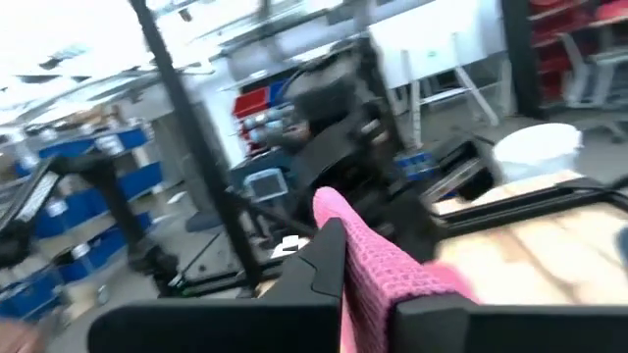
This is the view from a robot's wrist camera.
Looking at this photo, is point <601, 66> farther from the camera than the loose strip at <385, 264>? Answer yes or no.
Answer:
Yes
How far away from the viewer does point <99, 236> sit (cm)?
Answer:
About 338.0 cm
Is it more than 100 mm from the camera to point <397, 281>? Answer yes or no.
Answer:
No
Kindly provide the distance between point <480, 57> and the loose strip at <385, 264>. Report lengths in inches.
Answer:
About 186.7 in
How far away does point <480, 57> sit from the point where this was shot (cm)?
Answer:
About 403.8 cm
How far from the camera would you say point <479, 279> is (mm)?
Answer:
About 505 mm
